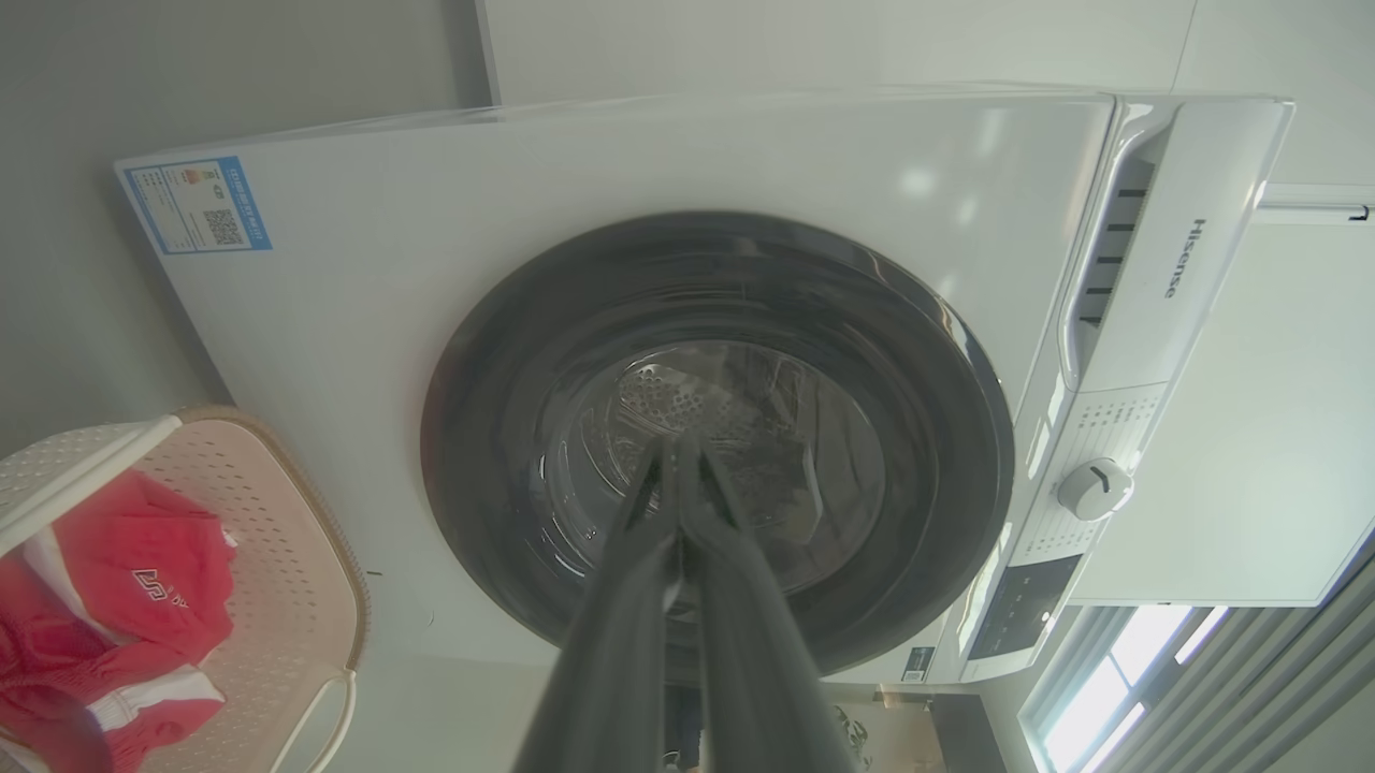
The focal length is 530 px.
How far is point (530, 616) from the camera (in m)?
0.495
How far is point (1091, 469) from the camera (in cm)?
44.3
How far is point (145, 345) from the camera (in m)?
0.417
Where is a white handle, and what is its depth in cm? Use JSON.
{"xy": [346, 677], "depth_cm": 45.8}
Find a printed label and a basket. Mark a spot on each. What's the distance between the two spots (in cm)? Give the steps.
Printed label: pixel (193, 194), depth ≈ 36.9 cm
Basket: pixel (207, 452), depth ≈ 38.6 cm
Gap across the image ≈ 19.2 cm
Depth gap = 38.6 − 36.9 = 1.7 cm
Distance = √(gap across the image² + depth gap²) = √(19.2² + 1.7²) = 19.3 cm
